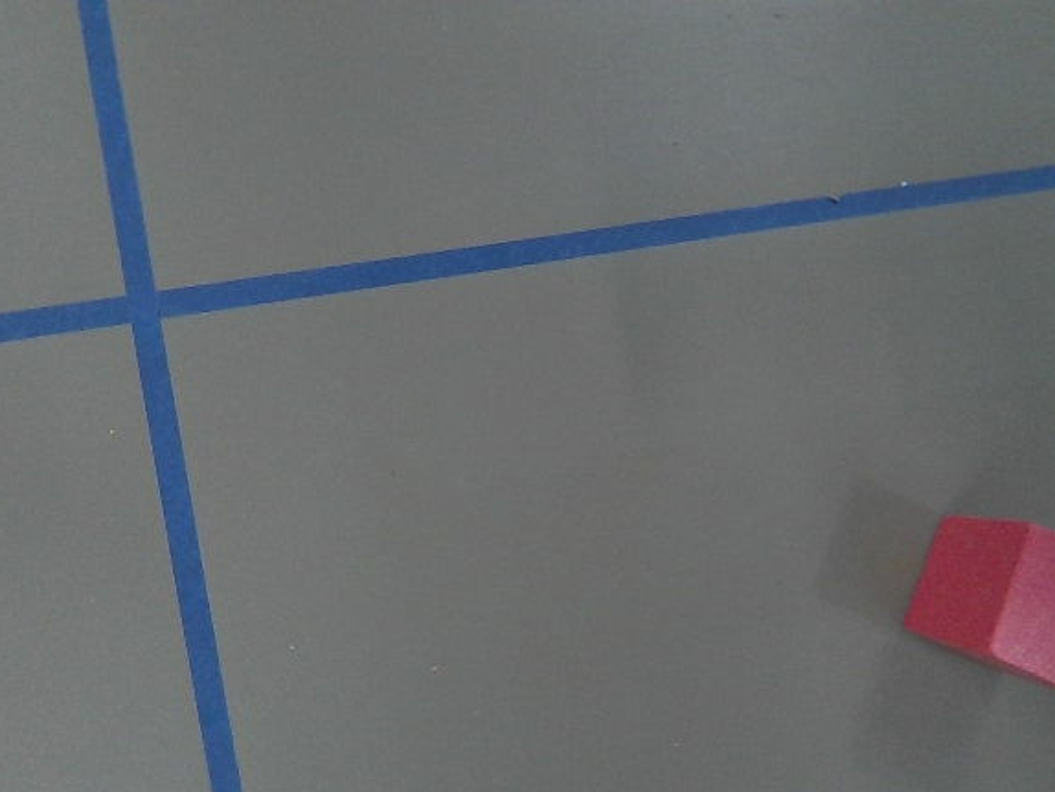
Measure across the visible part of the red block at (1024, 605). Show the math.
True size ~ 5.1 cm
Edges: (1002, 667), (1052, 531)
Size in pixels = sqrt((1052 - 1002)**2 + (667 - 531)**2) = 145 px
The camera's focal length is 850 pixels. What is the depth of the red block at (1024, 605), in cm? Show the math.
Distance from the camera = focal length * true size / size in pixels = 850 * 5.1 / 145 = 29.9 cm
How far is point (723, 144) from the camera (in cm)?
33.8
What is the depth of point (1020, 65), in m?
0.358
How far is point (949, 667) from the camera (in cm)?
34.5
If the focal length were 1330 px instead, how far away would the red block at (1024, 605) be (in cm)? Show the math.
Distance from the camera = focal length * true size / size in pixels = 1330 * 5.1 / 145 = 46.8 cm
